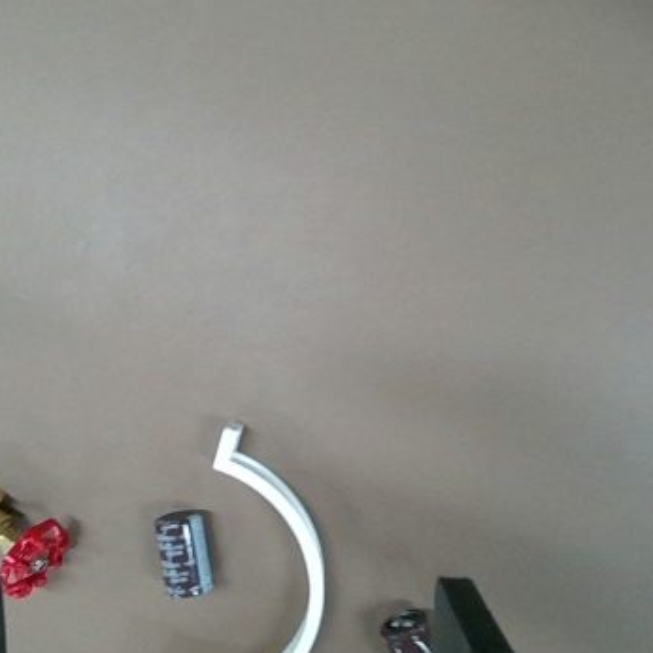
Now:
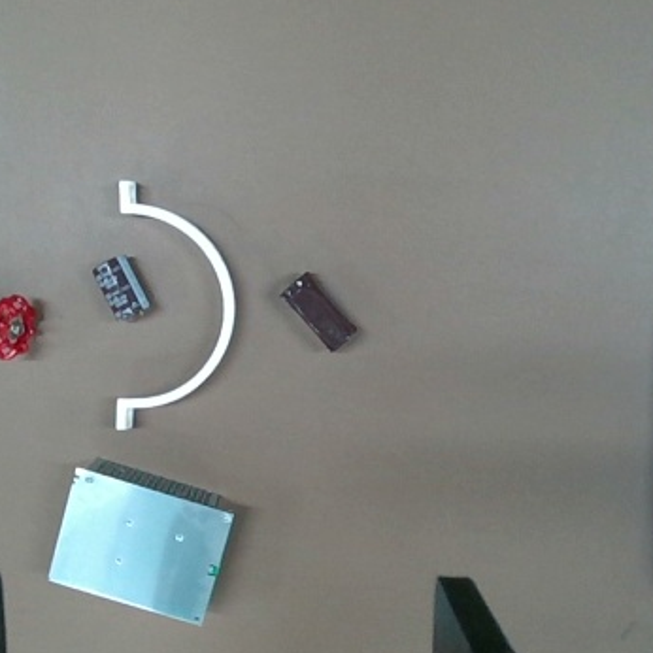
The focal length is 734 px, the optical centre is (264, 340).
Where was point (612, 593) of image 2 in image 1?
out of view
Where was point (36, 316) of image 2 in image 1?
[68, 543]
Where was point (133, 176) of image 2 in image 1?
[242, 416]
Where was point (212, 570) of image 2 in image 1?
out of view
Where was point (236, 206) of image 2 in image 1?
[360, 495]
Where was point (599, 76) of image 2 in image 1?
out of view
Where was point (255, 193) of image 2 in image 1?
[389, 487]
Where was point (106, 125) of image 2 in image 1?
[231, 343]
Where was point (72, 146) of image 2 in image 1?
[181, 353]
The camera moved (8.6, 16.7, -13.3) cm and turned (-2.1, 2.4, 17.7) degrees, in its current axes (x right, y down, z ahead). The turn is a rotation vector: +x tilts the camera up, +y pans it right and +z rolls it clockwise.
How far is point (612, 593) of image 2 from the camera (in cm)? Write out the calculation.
Same point in image 1: out of view, so can't triangulate
Depth by eye ≈ 60.6 cm
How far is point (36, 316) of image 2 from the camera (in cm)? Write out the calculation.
Same point in image 1: (68, 543)
Lens distortion: small
With the camera's turn undone = (68, 543) rotated by (2.1, -2.4, -17.7) degrees = (105, 571)
Parallax in y = 571 − 316 = 255 px
Pixels from centre = 571 − 340 = 231 px
Depth = (focal length × move down − pixels from centre × move ahead) ÷ parallax = (734 × 16.7 − 231 × (-13.3)) ÷ 255 = (12257.8 − (-3072.3)) ÷ 255 = 15330.1 ÷ 255 = 60.1 cm
